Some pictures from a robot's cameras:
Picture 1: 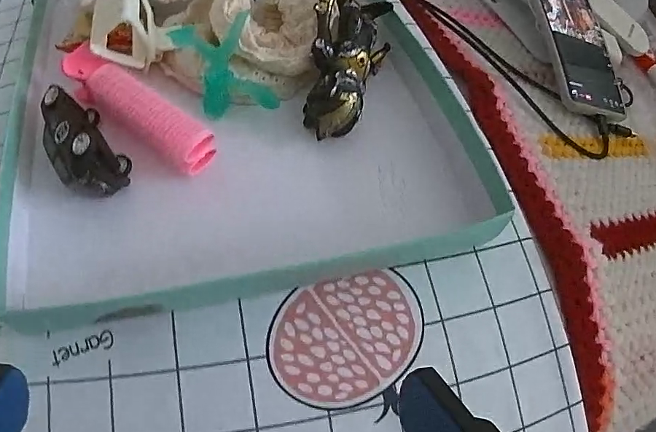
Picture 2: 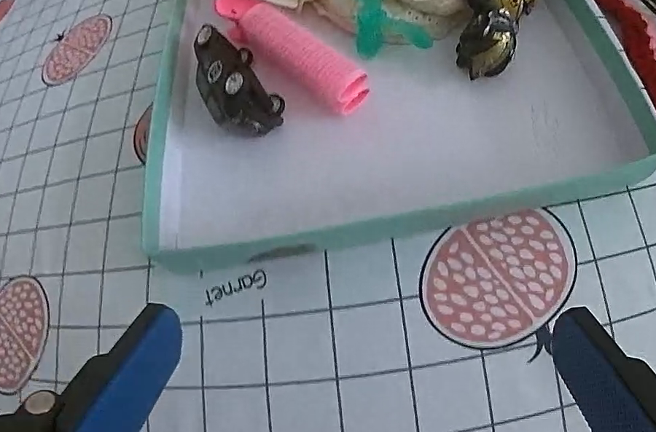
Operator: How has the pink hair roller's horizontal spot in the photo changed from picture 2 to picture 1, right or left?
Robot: Left.
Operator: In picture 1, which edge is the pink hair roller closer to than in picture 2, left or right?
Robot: Left.
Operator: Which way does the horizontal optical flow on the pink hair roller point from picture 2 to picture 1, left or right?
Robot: Left.
